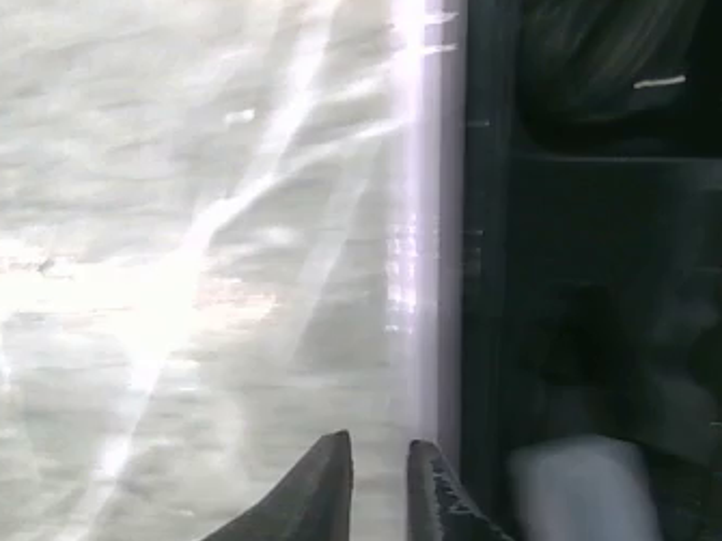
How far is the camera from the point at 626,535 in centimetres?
15.7

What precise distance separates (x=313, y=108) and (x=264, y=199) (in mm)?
24

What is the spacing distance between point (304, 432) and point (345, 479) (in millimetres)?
80

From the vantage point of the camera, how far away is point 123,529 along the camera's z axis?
8.87 inches

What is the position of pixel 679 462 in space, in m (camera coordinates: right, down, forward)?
(0.063, 0.038, 0.160)

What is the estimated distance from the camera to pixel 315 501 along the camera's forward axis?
108 mm

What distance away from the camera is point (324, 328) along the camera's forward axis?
0.211m

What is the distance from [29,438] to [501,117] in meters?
0.149

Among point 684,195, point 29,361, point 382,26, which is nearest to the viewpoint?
point 684,195

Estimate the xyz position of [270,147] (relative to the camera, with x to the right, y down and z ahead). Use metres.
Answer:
(-0.021, -0.028, 0.202)

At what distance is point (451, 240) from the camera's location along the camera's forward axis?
0.673 ft

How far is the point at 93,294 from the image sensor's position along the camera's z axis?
211 millimetres

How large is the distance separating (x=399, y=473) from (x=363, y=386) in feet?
0.086

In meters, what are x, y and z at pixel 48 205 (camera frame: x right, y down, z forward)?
(-0.074, -0.015, 0.207)

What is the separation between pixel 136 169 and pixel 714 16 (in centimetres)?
13.0

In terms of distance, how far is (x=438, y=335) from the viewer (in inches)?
8.28

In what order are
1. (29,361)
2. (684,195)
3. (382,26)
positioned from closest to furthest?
(684,195)
(382,26)
(29,361)

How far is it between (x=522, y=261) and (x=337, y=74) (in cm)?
7.2

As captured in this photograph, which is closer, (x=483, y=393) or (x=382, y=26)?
(x=483, y=393)

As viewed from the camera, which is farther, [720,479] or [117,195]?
[117,195]

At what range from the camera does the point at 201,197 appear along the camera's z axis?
0.205m

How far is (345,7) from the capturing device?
0.637 ft
